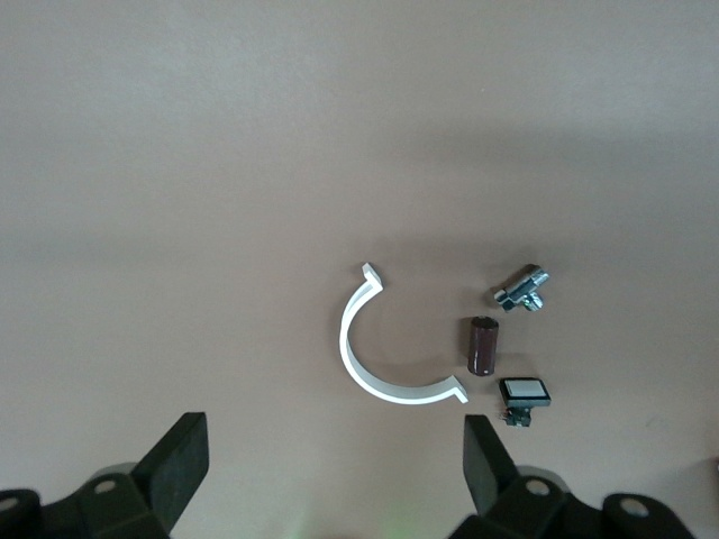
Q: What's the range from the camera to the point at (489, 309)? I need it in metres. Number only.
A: 0.484
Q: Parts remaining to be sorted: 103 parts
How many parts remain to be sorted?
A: 103 parts
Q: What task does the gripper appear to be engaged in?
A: Possibly picking up or sorting small parts.
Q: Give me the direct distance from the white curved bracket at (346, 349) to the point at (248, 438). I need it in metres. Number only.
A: 0.194
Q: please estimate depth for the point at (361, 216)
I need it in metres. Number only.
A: 0.448
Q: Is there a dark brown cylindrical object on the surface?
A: Yes, a dark brown cylindrical object is on the surface.
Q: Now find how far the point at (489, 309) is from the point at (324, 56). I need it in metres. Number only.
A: 0.309
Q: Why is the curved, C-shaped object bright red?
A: The curved, C-shaped object is white, not red.
